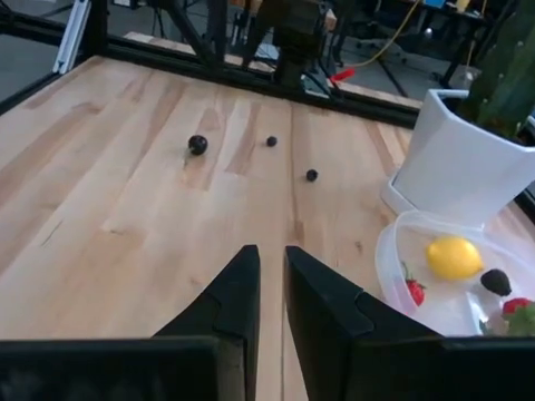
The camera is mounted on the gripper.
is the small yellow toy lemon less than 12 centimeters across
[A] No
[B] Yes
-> [B]
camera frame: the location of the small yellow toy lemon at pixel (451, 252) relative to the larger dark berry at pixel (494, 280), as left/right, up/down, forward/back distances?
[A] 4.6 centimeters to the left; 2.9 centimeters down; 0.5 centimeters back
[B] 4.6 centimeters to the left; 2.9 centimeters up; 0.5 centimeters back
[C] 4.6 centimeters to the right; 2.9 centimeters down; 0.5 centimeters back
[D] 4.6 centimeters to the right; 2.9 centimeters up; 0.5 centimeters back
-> [B]
